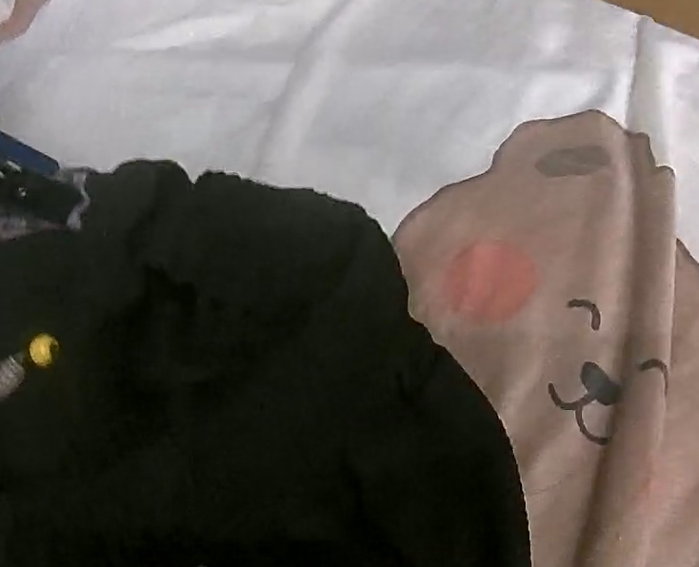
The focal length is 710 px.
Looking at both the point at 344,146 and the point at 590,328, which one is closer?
the point at 590,328

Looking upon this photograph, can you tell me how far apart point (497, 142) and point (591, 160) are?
43mm

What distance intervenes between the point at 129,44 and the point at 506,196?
27.7 centimetres

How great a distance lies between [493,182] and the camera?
296mm

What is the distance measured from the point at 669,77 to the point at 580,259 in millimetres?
137

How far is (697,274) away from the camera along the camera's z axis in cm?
24.7

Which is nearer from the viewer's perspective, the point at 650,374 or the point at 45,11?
the point at 650,374

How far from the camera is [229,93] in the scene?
0.376 meters

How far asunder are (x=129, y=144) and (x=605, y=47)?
0.856 feet

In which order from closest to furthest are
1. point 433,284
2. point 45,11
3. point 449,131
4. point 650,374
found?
point 650,374, point 433,284, point 449,131, point 45,11

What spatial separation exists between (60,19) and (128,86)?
0.422ft

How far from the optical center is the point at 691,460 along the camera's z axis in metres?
0.202

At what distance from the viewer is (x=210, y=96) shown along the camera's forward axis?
379mm

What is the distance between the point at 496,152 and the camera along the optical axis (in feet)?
1.006

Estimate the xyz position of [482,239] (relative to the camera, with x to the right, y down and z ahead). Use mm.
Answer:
(53, -18, 277)

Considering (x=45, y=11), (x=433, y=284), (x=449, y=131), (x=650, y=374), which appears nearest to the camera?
(x=650, y=374)

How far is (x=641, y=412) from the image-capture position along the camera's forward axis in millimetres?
215

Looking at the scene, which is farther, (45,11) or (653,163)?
(45,11)

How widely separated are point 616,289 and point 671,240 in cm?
3.7

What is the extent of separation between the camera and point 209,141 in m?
0.355

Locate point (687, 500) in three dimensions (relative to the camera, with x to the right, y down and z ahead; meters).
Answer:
(0.107, 0.062, 0.194)

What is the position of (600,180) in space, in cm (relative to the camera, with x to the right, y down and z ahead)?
(10.6, -4.7, 28.6)

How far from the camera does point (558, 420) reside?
0.722 feet
